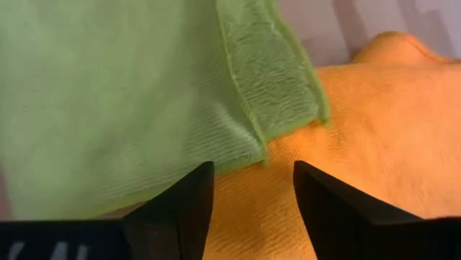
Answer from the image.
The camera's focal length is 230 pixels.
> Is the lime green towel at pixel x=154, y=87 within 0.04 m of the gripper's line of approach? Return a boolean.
False
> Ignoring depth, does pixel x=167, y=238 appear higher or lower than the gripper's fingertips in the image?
Lower
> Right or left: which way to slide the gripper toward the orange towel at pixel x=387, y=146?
right
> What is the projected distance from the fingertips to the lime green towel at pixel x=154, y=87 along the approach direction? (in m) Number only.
0.038
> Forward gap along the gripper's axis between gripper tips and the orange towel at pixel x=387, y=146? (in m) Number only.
0.022
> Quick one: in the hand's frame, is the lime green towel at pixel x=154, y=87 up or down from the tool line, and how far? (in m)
0.032 up
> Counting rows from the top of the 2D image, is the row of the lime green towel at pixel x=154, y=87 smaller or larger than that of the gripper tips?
Smaller
